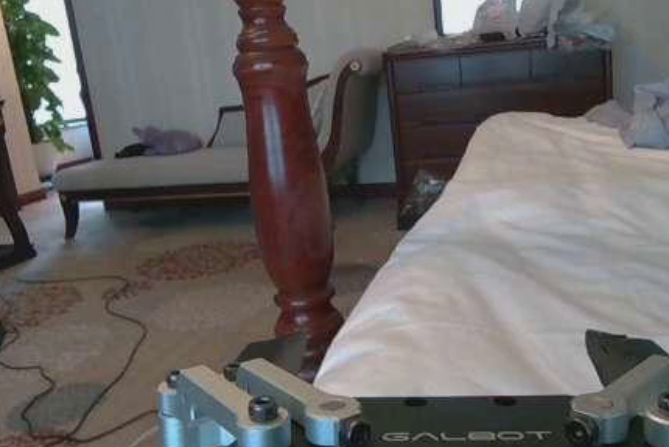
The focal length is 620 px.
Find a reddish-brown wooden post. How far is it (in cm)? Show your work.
Position in the image: (290, 198)
Opposite edges: (243, 99), (305, 90)
Apparent span = √((305 − 243)² + (99 − 90)²) = 63 px
True span ≈ 7.3 cm
Distance from the camera = focal length × true span / apparent span = 620 × 7.3 / 63 = 71.8 cm
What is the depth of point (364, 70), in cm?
301.5
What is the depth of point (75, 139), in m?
5.281
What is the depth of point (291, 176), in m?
0.735
